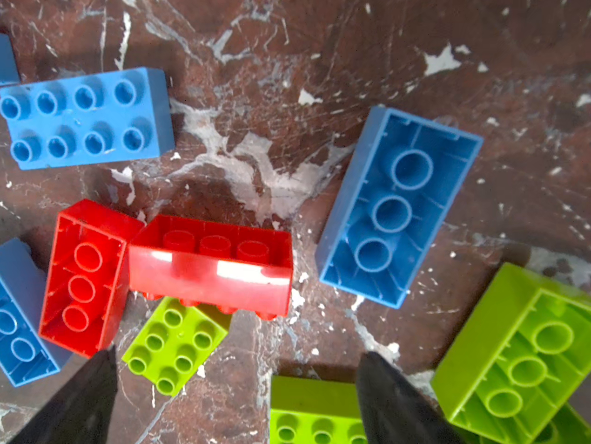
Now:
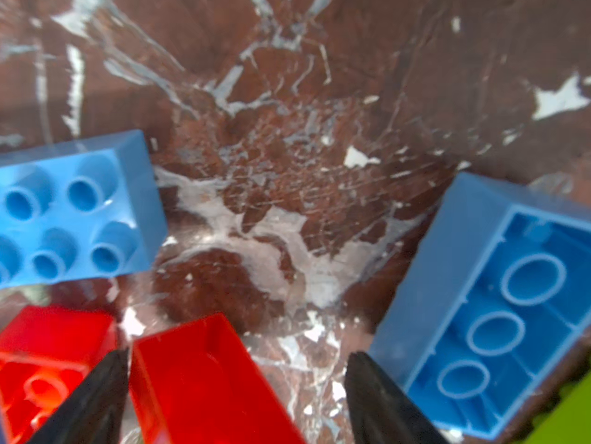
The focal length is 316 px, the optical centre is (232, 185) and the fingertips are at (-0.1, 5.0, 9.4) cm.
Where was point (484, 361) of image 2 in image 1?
[387, 239]
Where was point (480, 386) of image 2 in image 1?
[386, 262]
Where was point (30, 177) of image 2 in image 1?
[92, 81]
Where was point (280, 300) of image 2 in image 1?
[252, 210]
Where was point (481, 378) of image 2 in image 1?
[386, 254]
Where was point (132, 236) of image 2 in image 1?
[151, 128]
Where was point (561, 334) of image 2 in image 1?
[436, 215]
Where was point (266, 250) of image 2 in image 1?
[243, 167]
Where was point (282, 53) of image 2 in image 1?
[257, 23]
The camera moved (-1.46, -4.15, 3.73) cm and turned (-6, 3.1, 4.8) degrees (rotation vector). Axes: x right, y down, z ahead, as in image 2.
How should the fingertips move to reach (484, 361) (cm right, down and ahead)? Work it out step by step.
Match in image 1: (387, 239)
Lens distortion: small
Corrected for the turn = (387, 239) rotated by (6, -3.1, -4.8) degrees = (367, 193)
Parallax in y = 193 - 361 = -168 px
Pixels from centre = 193 - 185 = 8 px
Depth = (focal length * move down - pixels from centre * move ahead) / parallax = (316 * (-4.15) - 8 * 3.73) / (-168) = (-1311.4 - 29.84) / (-168) = -1341.24 / (-168) = 8.0 cm
Right of the camera ≈ 6.4 cm
Down from the camera ≈ 4.2 cm
Offset = (right, down, depth) - fingertips = (6.4, 4.2, 8.0) - (-0.1, 5.0, 9.4) = (6.5, -0.8, -1.4) cm
Is that point where the fingertips would close? no
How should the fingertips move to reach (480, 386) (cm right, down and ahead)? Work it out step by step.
Match in image 1: (386, 262)
Lens distortion: small
Corrected for the turn = (386, 262) rotated by (6, -3.1, -4.8) degrees = (367, 214)
Parallax in y = 214 - 386 = -172 px
Pixels from centre = 214 - 185 = 29 px
Depth = (focal length * move down - pixels from centre * move ahead) / parallax = (316 * (-4.15) - 29 * 3.73) / (-172) = (-1311.4 - 108.17) / (-172) = -1419.57 / (-172) = 8.3 cm
Right of the camera ≈ 6.5 cm
Down from the camera ≈ 4.9 cm
Offset = (right, down, depth) - fingertips = (6.5, 4.9, 8.3) - (-0.1, 5.0, 9.4) = (6.6, -0.1, -1.1) cm
Is that point where the fingertips would close? no
